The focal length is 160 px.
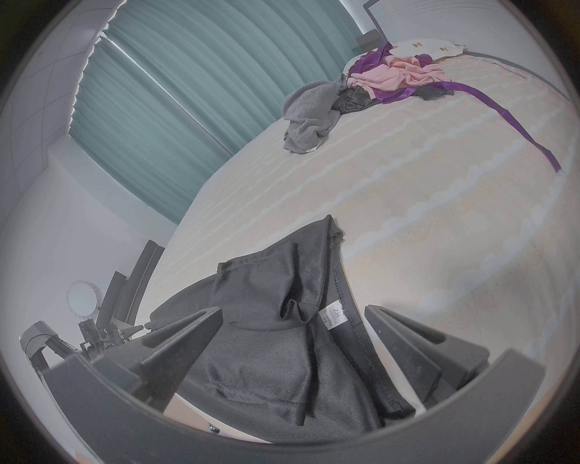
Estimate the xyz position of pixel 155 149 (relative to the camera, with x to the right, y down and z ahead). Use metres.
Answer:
(-1.565, -0.970, 1.337)

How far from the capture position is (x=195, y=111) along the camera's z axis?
112.1cm

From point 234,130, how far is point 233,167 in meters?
0.812

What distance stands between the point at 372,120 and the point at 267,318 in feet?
1.248

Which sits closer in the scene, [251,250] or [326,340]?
[326,340]

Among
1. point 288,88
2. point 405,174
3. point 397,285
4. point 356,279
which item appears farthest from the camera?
point 288,88

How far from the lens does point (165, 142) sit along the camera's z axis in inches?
51.38

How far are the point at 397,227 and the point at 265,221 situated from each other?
20.0cm

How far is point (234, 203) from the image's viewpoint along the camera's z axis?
423mm

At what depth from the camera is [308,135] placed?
11.35 inches

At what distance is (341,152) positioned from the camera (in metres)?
0.249

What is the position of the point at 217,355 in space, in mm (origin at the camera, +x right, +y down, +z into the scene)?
(-87, 147, 148)

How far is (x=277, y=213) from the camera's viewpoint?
25.9 cm

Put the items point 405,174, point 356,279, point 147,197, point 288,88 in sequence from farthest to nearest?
point 147,197
point 288,88
point 405,174
point 356,279

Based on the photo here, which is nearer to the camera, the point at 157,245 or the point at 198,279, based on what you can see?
the point at 198,279

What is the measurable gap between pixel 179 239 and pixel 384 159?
0.862 m

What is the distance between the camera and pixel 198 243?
1.463 ft

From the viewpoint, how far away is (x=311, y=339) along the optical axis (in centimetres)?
11.1

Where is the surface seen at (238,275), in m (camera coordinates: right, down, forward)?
(-0.069, 0.058, 0.202)

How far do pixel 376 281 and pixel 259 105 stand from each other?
1.619 m

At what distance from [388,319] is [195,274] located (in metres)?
0.395

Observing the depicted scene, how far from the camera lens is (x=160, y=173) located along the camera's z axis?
1.586 meters

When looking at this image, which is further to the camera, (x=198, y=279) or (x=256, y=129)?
(x=256, y=129)
